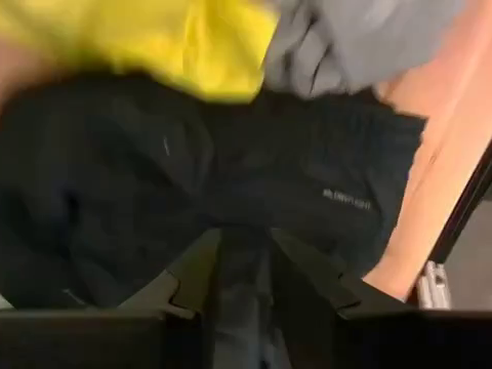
Looking down the gripper's axis, how far ahead of the tips is the black garment near 120,165?
around 15.3 cm
Looking down the gripper's axis, how far ahead of the tips is the yellow garment near 196,41?
around 15.9 cm
Looking down the gripper's axis, how far ahead of the tips is the grey garment near 349,42?
around 15.5 cm
You're trying to reach the yellow garment near 196,41. Move left or right?
left
the move, not forward, that aims the claw at the grey garment near 349,42?
8.1 cm right, 7.2 cm up
distance left right from fingers to the black garment near 120,165?
8.7 cm left
